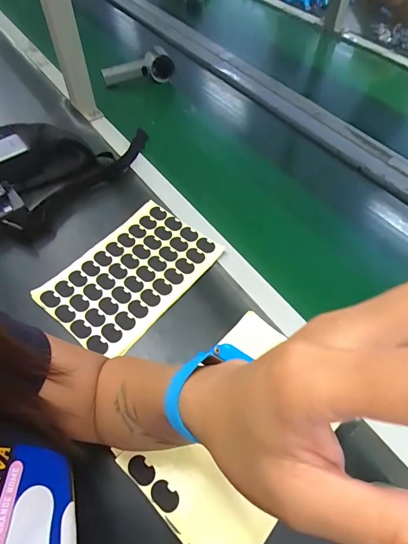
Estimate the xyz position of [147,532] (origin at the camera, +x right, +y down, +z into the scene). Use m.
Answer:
(-0.054, 0.250, 0.324)

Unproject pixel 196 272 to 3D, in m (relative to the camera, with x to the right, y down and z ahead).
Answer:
(-0.011, 0.001, 0.467)

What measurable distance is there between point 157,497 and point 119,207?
1.292 ft

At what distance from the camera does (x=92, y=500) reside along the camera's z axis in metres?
0.33

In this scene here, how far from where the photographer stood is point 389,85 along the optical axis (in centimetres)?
82.2

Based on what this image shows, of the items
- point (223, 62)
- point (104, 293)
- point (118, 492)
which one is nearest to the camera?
point (118, 492)

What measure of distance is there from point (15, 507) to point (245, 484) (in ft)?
0.62

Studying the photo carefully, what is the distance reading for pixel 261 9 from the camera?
1179 millimetres

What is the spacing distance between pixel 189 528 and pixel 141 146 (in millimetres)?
567

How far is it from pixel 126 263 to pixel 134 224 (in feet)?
0.23

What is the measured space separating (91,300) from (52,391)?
0.19m

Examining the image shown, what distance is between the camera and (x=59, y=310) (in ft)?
1.44

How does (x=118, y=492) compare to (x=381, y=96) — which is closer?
(x=118, y=492)

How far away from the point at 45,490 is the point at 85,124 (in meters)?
0.62

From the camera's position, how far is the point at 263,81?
0.81 m

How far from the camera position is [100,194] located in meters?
0.55

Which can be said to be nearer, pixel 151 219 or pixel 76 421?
pixel 76 421

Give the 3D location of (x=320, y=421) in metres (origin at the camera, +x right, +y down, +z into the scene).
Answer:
(0.034, 0.043, 0.098)

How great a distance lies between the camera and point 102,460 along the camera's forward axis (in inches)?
13.66

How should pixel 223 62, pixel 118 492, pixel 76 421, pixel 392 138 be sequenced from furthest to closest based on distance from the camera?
pixel 392 138 → pixel 223 62 → pixel 118 492 → pixel 76 421

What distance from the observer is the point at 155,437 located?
0.780 feet

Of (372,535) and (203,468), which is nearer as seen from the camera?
(372,535)

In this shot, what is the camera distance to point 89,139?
25.41 inches
